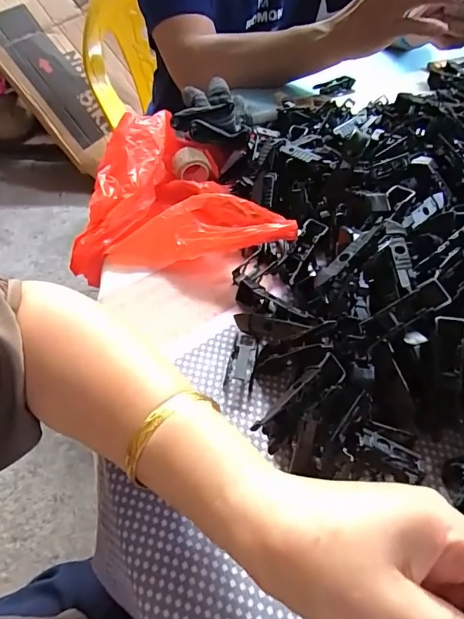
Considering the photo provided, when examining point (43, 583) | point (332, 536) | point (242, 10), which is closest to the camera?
point (332, 536)

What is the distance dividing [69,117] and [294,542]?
204.5 cm

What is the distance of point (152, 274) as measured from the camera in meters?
0.375

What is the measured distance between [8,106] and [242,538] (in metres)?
2.473

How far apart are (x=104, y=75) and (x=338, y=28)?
0.816 meters

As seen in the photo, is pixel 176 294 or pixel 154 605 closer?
pixel 154 605

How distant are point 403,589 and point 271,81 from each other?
2.121 feet

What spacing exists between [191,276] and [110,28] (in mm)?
1229

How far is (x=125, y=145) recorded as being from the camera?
16.65 inches

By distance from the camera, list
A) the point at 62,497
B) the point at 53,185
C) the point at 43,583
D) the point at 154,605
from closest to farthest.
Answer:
the point at 154,605, the point at 43,583, the point at 62,497, the point at 53,185

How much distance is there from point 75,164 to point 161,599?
200.1 centimetres

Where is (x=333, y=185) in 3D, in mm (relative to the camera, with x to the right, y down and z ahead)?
(91, -111, 390)

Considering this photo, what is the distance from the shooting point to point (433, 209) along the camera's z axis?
35.1cm

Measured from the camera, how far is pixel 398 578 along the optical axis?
0.160m

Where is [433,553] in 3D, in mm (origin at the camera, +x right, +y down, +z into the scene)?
(74, 89, 167)

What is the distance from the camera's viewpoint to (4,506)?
1.031 meters

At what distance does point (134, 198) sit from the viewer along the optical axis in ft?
1.327

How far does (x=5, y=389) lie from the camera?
0.254m

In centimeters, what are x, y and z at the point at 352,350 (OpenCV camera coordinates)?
(7.5, 2.5, 27.7)

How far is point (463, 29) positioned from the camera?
557mm

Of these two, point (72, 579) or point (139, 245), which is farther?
point (72, 579)

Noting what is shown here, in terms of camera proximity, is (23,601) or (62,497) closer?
(23,601)

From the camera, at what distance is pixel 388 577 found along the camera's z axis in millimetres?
158
